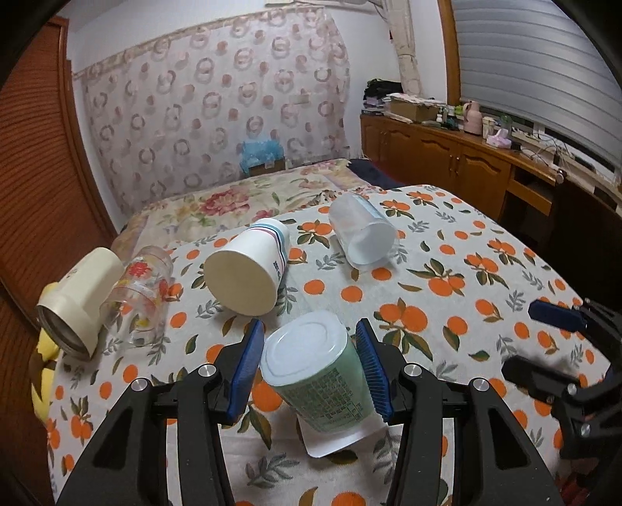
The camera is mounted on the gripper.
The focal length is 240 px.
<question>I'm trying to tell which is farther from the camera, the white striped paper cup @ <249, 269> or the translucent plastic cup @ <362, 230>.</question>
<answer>the translucent plastic cup</answer>
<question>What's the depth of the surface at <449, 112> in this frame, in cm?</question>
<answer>131.9 centimeters</answer>
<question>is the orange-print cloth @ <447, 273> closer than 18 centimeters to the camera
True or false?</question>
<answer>false</answer>
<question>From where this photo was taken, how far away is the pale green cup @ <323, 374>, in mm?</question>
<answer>91 millimeters</answer>
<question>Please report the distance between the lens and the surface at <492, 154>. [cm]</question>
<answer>89.0 centimeters</answer>
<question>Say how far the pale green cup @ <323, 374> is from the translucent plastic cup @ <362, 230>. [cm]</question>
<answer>15.6 centimeters</answer>
